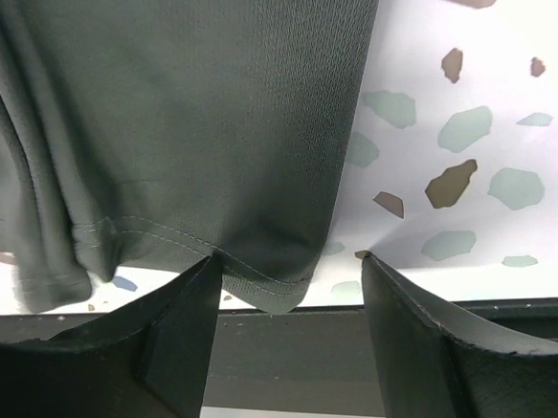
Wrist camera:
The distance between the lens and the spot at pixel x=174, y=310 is 0.093 meters.
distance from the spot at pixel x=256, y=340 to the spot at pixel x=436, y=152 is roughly 0.139 meters
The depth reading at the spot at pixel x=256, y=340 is 0.202 meters.
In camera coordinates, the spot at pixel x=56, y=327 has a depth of 0.240 meters.
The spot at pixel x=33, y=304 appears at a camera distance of 0.153 meters.
